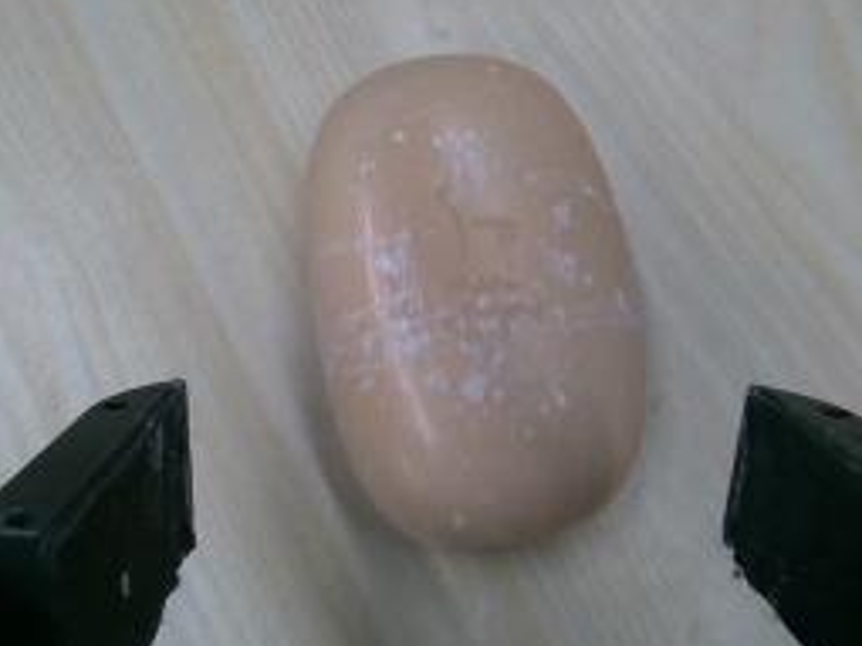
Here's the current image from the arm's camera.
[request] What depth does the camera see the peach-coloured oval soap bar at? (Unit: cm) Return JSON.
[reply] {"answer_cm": 12.1}
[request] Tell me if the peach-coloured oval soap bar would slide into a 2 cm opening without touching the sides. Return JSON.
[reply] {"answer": false}
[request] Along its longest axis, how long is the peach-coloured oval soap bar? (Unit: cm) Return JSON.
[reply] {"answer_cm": 8.8}
